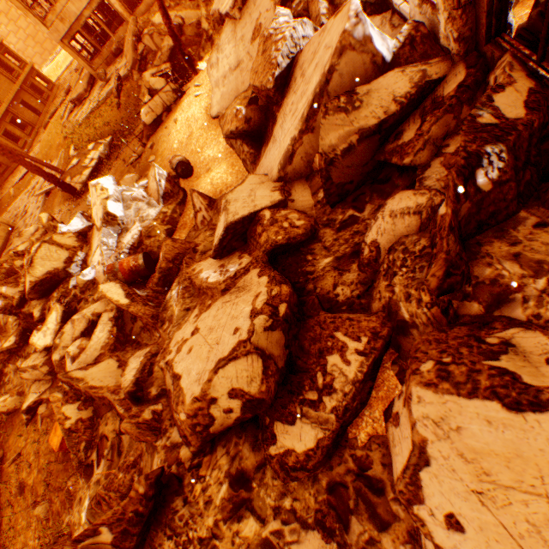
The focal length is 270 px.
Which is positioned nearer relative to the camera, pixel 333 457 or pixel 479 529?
pixel 479 529

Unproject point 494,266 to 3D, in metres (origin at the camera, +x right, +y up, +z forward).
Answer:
(1.69, 0.06, 2.10)

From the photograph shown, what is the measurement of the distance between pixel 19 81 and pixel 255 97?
44.4 meters

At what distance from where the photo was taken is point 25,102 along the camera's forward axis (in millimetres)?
33219

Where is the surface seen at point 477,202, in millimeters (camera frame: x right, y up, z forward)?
(1542, 551, 2086)

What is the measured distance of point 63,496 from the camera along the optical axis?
16.4 feet

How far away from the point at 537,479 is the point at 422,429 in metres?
0.57

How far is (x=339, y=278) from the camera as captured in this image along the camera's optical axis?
3471 mm

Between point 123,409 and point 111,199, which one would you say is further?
point 111,199

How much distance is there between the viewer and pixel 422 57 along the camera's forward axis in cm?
367

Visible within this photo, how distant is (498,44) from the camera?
2.73 metres

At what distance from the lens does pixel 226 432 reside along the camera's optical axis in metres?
3.02

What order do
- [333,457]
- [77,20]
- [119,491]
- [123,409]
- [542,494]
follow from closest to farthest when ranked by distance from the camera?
[542,494], [333,457], [119,491], [123,409], [77,20]

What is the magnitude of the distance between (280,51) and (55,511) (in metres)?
9.28

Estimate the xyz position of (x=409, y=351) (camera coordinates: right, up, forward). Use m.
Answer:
(1.02, -0.58, 2.06)

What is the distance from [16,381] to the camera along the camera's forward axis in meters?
8.03

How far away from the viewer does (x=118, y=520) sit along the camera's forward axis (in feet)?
7.95

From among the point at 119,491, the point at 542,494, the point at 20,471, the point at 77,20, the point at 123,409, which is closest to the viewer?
the point at 542,494

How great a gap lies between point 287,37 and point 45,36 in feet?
248

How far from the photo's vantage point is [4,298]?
970 cm

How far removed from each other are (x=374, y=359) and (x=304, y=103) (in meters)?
3.71

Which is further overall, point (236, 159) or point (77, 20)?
point (77, 20)

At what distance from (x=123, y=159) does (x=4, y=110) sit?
3113 centimetres
